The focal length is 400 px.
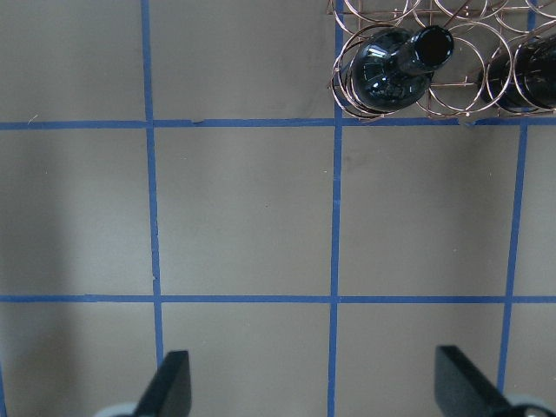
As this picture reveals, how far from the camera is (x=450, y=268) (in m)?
0.544

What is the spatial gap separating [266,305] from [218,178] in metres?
0.187

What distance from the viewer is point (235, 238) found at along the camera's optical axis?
21.39 inches

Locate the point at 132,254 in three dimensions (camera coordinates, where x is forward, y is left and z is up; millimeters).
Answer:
(549, 206, -66)

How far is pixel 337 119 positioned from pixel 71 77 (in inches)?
13.61

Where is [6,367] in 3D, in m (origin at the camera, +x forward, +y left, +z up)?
(0.579, 0.403, -0.236)

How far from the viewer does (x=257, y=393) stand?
1.895 ft

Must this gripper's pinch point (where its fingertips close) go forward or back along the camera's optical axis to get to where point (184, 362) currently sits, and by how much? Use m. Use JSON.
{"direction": "back", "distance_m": 0.022}

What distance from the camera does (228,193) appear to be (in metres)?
0.534

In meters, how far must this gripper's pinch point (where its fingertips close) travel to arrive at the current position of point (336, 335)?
0.425

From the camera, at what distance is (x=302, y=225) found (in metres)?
0.539

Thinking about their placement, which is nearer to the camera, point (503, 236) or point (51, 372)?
point (503, 236)

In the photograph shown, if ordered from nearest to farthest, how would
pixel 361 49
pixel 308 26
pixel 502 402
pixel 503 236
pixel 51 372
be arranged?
pixel 502 402 < pixel 361 49 < pixel 308 26 < pixel 503 236 < pixel 51 372

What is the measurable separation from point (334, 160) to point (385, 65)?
0.204 meters

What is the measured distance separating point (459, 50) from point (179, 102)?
35.9 cm

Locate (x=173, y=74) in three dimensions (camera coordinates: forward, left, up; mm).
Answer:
(511, 140, 168)

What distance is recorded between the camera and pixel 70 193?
21.16 inches

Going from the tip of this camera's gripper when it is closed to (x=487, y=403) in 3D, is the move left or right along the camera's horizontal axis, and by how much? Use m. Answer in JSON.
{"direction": "right", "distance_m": 0.046}

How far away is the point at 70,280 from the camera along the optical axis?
21.90 inches

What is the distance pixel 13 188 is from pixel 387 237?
508mm

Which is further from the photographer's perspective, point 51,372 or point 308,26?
point 51,372

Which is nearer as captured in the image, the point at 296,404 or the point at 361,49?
the point at 361,49

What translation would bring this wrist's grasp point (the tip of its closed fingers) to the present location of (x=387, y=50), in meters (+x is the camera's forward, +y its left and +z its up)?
(0.172, -0.076, 0.188)

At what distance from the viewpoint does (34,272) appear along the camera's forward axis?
555 millimetres

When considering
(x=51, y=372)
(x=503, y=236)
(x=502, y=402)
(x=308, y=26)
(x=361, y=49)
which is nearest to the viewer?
(x=502, y=402)

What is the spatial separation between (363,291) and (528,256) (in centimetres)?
22.6

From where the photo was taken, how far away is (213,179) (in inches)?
20.91
